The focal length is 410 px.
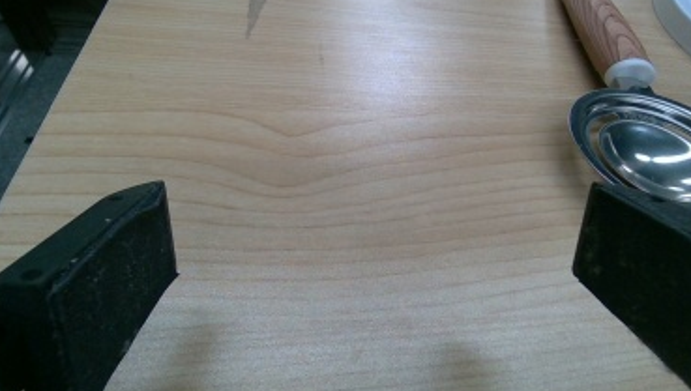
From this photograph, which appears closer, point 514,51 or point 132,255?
point 132,255

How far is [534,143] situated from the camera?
17.1 centimetres

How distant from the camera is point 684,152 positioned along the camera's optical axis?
0.160m

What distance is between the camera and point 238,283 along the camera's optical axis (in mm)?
120

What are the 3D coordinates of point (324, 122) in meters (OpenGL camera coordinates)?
(-0.008, 0.030, -0.164)

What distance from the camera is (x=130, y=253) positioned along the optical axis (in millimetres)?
71

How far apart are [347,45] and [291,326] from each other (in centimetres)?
13.9

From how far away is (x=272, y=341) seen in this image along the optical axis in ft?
0.363

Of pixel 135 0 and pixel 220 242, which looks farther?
pixel 135 0

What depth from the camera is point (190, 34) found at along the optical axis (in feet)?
0.626

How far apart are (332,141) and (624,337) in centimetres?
11.4

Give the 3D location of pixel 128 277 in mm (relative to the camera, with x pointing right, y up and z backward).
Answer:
(-38, -15, -70)

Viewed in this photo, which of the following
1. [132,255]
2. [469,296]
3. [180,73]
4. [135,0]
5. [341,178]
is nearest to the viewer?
[132,255]

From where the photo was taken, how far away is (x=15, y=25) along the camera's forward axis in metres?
1.184

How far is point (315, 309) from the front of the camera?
118 mm

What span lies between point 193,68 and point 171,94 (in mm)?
19

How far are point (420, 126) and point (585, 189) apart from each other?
67 mm
